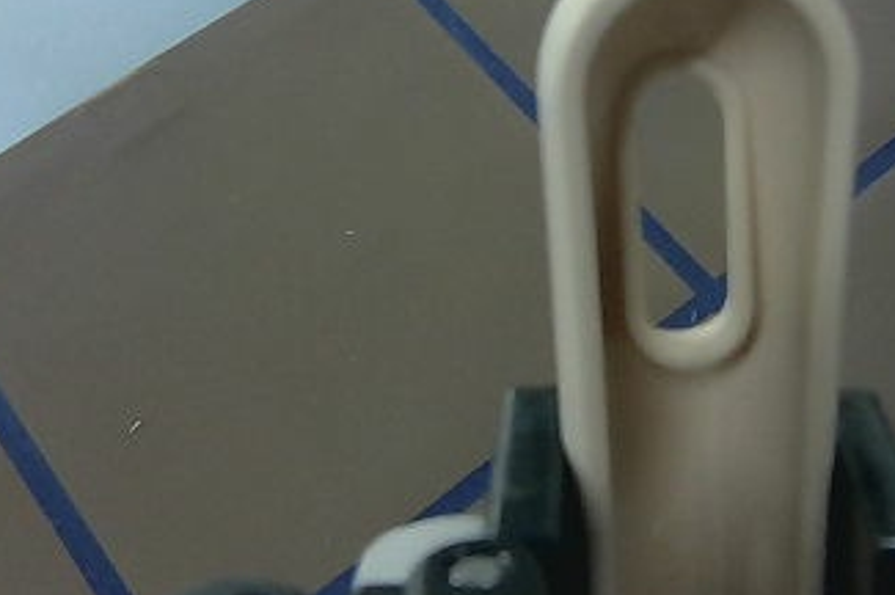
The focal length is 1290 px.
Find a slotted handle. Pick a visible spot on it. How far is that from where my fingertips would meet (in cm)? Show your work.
Where the fingertips would meet: at (694, 450), depth ≈ 15.9 cm
Slotted handle: at (695, 428), depth ≈ 14.5 cm
Ahead = object depth − fingertip depth = 14.5 − 15.9 = -1.4 cm
Right of the fingertips ≈ -0.1 cm
Down from the fingertips ≈ -0.6 cm
Straight-line distance = √(ahead² + right² + down²) = √((-1.4)² + (-0.1)² + (-0.6)²) = 1.5 cm
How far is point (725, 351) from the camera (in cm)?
14.3
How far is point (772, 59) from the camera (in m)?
0.13
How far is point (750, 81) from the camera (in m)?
0.13
